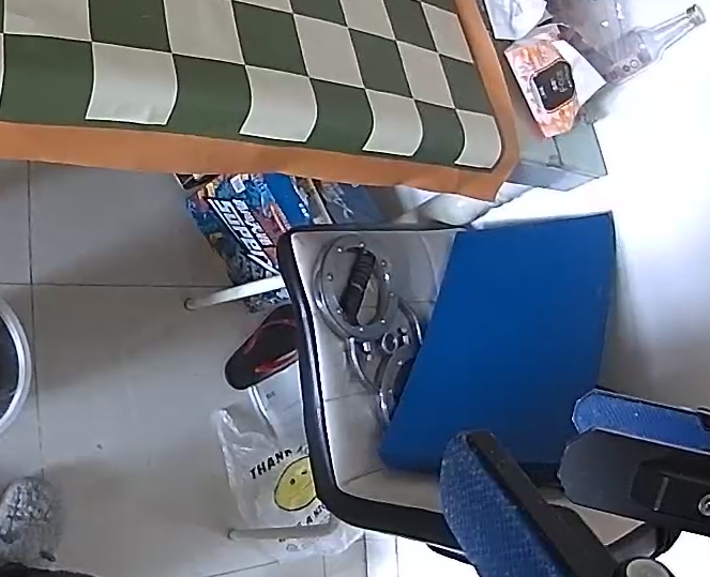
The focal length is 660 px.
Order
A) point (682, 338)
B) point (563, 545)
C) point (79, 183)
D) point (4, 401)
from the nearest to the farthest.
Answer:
point (563, 545), point (4, 401), point (682, 338), point (79, 183)

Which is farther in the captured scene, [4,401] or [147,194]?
[147,194]

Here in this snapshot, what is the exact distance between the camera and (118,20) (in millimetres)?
499

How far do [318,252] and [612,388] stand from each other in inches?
21.14

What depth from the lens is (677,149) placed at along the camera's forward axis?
92.0cm

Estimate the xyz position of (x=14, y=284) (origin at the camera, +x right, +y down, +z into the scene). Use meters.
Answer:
(-0.606, -0.003, 1.059)

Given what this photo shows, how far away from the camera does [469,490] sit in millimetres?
116

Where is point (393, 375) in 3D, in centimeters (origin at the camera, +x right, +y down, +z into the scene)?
(6.2, 13.2, 100.1)

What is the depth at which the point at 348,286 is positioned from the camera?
97.5cm

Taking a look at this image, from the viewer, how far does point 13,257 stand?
106.8 centimetres

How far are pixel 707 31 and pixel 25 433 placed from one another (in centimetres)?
130.7

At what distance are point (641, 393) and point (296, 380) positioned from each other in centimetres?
72.7

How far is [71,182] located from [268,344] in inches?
20.70

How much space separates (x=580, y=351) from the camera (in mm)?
898

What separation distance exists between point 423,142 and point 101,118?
369 millimetres

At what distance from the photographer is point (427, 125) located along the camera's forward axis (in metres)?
0.73

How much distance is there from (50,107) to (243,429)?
3.045 feet

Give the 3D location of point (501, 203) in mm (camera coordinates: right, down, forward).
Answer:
(272, -147, 1169)

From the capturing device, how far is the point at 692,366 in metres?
0.91

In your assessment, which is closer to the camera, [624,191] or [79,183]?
[624,191]

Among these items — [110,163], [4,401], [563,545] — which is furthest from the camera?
[4,401]

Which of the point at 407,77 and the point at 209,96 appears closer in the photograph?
the point at 209,96

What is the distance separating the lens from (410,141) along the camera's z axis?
0.71 meters
